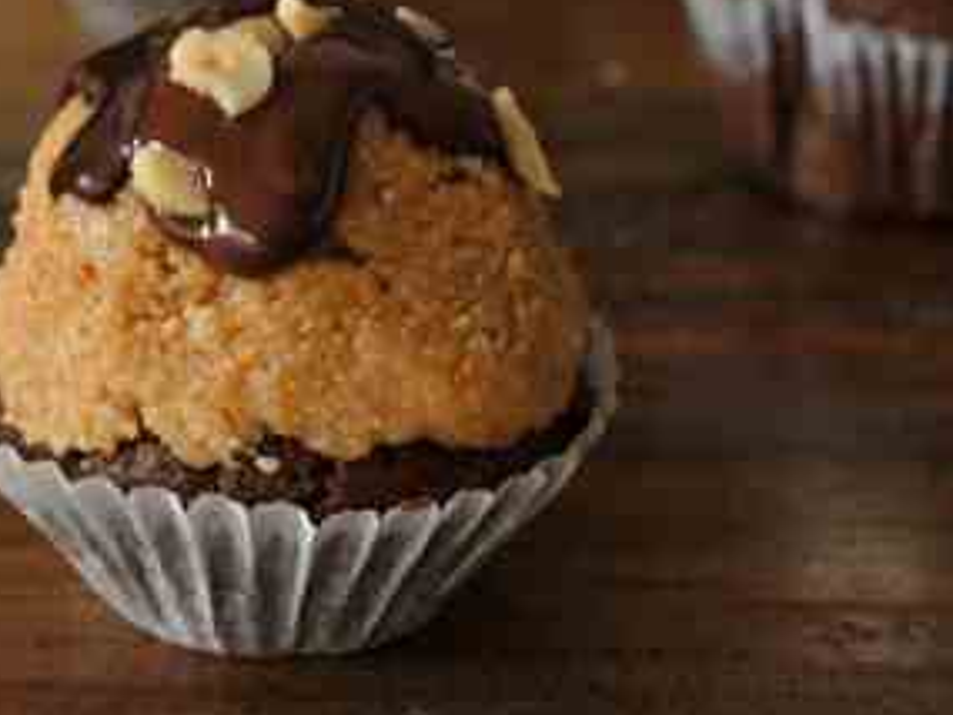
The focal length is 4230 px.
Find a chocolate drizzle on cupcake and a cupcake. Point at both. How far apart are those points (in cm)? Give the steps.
Chocolate drizzle on cupcake: at (265, 115), depth ≈ 41.0 cm
Cupcake: at (279, 325), depth ≈ 40.9 cm
Offset in the image plane ≈ 2.0 cm
Depth offset = 41.0 - 40.9 = 0.1 cm
Distance = √(offset in the image plane² + depth offset²) = √(2.0² + 0.1²) = 2.0 cm
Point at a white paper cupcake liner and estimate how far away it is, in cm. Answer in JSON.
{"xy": [262, 546], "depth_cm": 40.9}
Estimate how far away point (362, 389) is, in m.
0.410
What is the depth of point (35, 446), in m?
0.420
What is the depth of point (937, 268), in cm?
52.8
